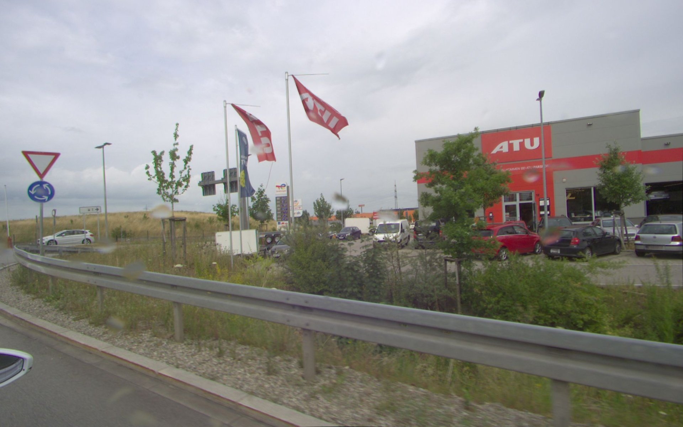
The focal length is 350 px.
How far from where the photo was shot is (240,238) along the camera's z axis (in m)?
22.4

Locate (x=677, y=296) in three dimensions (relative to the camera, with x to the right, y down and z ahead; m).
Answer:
(8.86, 1.94, 9.21)

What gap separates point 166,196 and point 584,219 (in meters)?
34.5

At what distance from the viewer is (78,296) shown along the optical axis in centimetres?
657

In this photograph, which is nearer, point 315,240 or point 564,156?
point 315,240

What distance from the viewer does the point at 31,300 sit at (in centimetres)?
632

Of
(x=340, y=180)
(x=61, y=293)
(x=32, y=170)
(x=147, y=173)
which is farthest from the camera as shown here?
(x=340, y=180)

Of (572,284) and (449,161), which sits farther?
(449,161)

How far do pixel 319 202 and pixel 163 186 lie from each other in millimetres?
34044

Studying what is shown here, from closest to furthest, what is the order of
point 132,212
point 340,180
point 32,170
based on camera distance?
point 32,170
point 340,180
point 132,212

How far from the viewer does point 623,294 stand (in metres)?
9.47

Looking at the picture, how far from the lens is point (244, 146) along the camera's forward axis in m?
21.2

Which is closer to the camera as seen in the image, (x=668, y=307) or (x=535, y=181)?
(x=668, y=307)

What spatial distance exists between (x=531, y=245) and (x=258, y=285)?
43.0ft

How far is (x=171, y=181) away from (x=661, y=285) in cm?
1494

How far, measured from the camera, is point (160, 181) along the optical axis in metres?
12.5

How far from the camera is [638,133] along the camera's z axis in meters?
27.3

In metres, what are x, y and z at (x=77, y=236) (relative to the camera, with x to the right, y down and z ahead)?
(-25.65, 1.57, 33.93)

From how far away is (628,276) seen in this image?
11505 mm

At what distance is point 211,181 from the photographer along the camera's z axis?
149 ft

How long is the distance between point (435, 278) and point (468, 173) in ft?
10.0

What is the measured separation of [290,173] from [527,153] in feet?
81.7

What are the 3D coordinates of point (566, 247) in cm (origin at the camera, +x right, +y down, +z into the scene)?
(937, 110, 1459)
